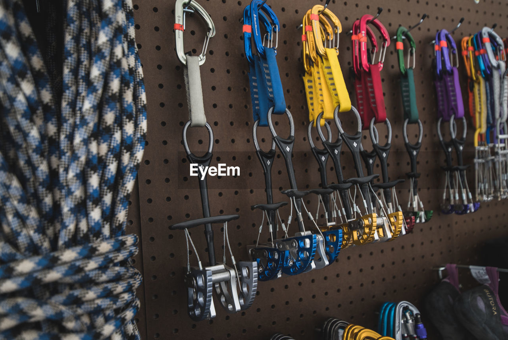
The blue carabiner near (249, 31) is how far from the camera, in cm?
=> About 65.5 cm.
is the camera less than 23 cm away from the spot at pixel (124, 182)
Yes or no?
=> No.
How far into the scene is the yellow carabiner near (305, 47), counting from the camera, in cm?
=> About 68.8 cm.
